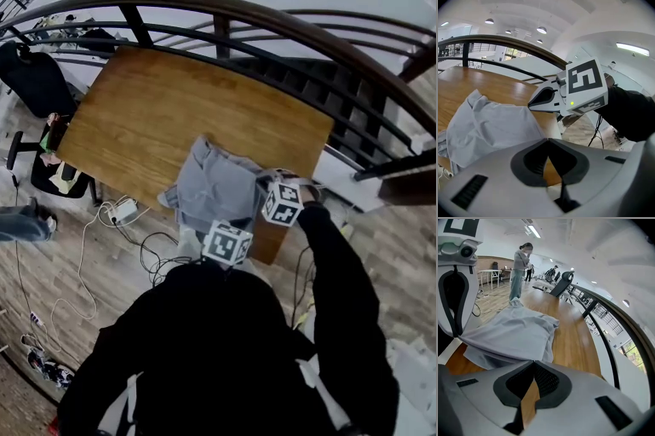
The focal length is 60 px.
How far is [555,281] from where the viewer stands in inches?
57.42

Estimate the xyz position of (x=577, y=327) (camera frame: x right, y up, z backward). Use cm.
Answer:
(20.4, 0.2, -41.4)

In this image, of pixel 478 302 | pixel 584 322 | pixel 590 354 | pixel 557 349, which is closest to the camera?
pixel 557 349

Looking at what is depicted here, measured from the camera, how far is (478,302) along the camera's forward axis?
109.8cm

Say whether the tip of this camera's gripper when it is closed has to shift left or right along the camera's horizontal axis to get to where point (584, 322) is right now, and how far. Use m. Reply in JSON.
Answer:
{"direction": "right", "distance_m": 0.352}

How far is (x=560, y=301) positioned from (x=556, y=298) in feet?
0.23

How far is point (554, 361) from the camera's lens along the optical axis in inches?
7.56

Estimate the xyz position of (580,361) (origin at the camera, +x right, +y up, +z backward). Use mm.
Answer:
(145, -136, -233)

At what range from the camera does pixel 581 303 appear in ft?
3.37

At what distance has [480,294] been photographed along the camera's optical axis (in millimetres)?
1323

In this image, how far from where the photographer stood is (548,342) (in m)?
0.21

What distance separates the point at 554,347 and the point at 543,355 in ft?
0.22

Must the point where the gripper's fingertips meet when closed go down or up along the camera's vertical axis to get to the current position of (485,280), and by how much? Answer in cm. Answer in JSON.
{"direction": "up", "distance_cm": 238.2}

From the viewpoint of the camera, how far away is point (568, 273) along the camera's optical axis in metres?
0.78

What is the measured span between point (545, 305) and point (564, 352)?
34.7 cm

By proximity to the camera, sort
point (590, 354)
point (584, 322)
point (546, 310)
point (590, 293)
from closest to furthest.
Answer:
point (590, 354) < point (546, 310) < point (584, 322) < point (590, 293)

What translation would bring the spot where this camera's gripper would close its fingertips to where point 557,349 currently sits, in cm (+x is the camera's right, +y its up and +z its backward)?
(6.6, -2.3, -12.6)

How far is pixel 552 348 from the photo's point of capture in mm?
224

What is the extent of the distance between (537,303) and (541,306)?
36 mm

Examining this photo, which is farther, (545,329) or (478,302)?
(478,302)

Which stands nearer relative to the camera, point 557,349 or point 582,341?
point 557,349

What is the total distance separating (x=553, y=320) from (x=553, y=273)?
2.01 m

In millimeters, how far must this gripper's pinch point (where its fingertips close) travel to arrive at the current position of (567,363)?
158

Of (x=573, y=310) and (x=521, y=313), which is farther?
(x=573, y=310)

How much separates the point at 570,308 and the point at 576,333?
37.7 cm

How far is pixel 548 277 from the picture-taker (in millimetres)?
1587

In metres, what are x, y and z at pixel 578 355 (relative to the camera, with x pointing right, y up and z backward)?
(0.138, -0.116, -0.249)
